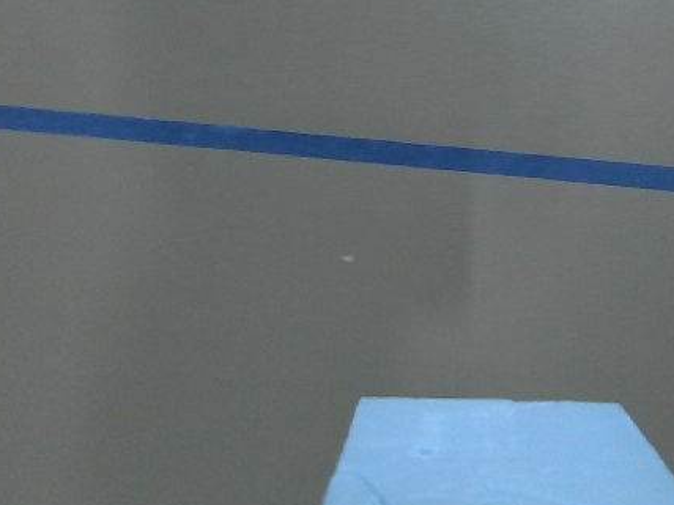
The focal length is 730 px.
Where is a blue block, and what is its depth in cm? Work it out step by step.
Position in the image: (438, 475)
Opposite edges: (334, 475), (671, 475)
Size in the image = 671 - 334 = 337 px
True size: about 5.9 cm
Depth = focal length * true size / size in the image = 730 * 5.9 / 337 = 12.8 cm
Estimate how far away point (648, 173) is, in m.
0.302
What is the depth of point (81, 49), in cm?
30.4
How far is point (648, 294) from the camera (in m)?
0.300
